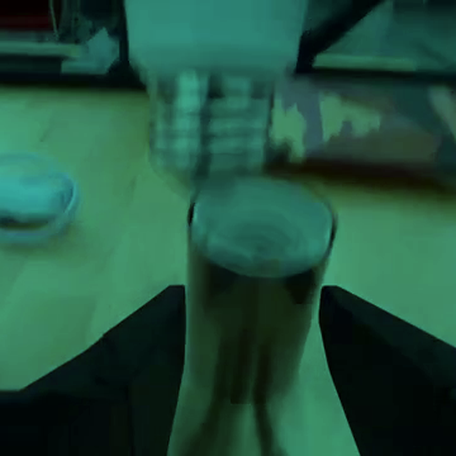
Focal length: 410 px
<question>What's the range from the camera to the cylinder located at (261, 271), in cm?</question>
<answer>9.5</answer>
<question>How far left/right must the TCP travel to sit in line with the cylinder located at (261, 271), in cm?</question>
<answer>right by 0.1</answer>
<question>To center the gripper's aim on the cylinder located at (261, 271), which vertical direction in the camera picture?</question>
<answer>up</answer>
